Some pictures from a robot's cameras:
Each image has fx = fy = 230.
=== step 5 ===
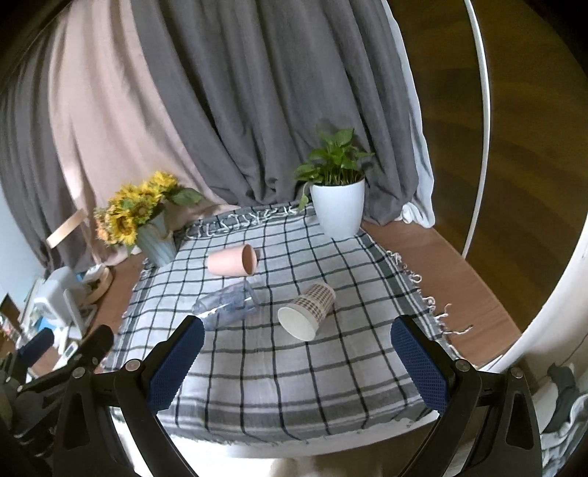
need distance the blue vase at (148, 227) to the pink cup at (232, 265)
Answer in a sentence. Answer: I'd say 28.7 centimeters.
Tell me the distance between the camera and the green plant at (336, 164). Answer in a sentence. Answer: I'd say 45.9 centimeters.
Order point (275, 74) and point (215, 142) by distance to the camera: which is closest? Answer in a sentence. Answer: The closer one is point (275, 74).
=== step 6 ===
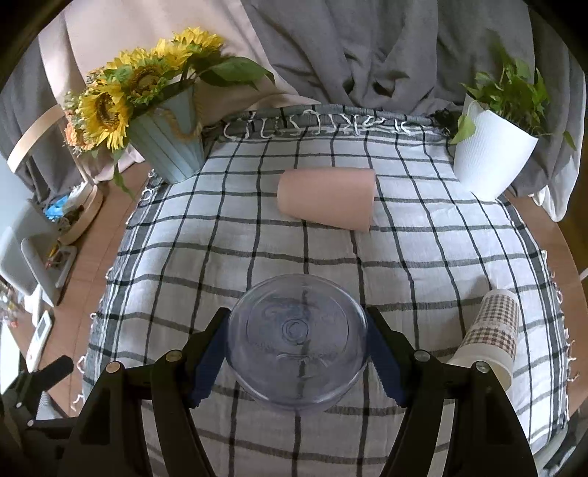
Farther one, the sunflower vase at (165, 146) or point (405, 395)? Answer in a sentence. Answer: The sunflower vase at (165, 146) sits farther back.
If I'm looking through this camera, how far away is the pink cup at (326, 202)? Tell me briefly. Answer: About 23.1 centimeters.
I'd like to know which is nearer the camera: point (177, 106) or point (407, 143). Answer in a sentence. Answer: It looks like point (177, 106) is nearer.
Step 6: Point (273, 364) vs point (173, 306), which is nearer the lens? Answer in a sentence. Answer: The nearer one is point (273, 364).
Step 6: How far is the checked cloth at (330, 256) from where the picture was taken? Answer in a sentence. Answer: Its depth is about 24.8 centimeters.
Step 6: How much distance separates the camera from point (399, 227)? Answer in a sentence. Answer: That's 26.3 centimeters.
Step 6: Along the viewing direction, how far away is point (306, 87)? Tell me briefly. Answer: Approximately 38.8 centimeters.
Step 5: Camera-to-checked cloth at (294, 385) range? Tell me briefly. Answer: Roughly 29.9 centimeters.
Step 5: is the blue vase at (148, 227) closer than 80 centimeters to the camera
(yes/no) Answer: Yes
